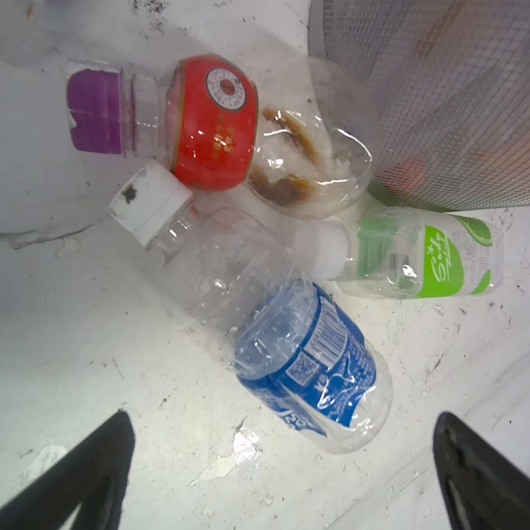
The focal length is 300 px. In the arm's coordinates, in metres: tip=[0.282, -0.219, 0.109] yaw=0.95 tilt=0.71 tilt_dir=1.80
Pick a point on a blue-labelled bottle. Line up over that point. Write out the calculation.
Blue-labelled bottle: at (301, 367)
Where the gripper would land: (205, 361)
Offset right in the picture ≈ 0.026 m
Offset up in the picture ≈ 0.008 m (measured in the arm's xy plane; from this camera angle, the point appears below the landing spot)
Picture right, in the arm's axes = (cos(yaw), sin(yaw)) = (cos(0.95), sin(0.95)) = (0.582, 0.813)
Picture up, in the arm's axes = (-sin(yaw), cos(yaw)) = (-0.813, 0.582)
Move = offset right × picture right + offset up × picture up = 0.026 × (0.582, 0.813) + 0.008 × (-0.813, 0.582) = (0.009, 0.026) m
New position = tip + move = (0.282, -0.219) + (0.009, 0.026) = (0.291, -0.193) m
Length of the move = √(0.009² + 0.026²) = 0.028 m
Lined up before the move (within 0.02 m)? 0.028 ≥ 0.02, so no
